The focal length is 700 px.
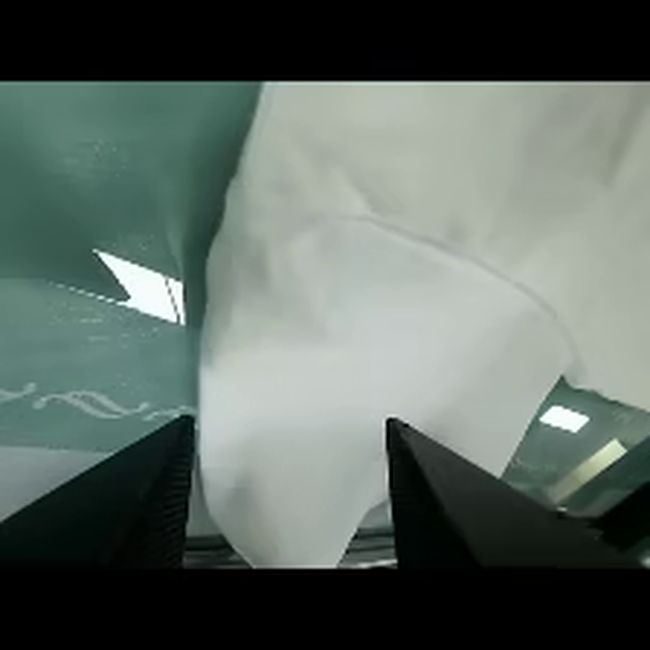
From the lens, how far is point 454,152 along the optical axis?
192 millimetres

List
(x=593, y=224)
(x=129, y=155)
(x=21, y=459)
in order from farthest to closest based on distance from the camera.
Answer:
(x=593, y=224)
(x=21, y=459)
(x=129, y=155)

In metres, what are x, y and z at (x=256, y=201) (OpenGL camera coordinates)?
(-0.011, 0.032, -0.166)

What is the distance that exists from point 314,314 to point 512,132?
0.254 ft

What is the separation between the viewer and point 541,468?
1.555 ft

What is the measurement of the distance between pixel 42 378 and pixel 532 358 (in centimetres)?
22.7

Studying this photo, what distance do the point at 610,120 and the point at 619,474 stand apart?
47.0cm

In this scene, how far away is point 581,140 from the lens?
22.0 centimetres

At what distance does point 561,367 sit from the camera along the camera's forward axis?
0.348m

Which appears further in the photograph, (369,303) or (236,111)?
(369,303)

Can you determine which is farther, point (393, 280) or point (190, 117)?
point (393, 280)

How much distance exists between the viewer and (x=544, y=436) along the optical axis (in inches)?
16.75

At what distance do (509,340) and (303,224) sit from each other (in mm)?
148

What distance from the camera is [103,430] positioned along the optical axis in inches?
7.97

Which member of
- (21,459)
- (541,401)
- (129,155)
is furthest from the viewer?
(541,401)

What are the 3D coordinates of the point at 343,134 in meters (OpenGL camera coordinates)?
(0.010, 0.048, -0.167)

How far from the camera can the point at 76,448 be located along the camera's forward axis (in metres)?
0.202

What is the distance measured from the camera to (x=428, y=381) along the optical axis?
287 mm

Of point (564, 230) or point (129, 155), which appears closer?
point (129, 155)

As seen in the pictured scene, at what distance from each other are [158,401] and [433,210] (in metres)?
0.099

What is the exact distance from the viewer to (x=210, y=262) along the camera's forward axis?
0.571 feet

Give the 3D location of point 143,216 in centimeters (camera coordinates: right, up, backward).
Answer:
(-3.5, 2.6, -15.3)
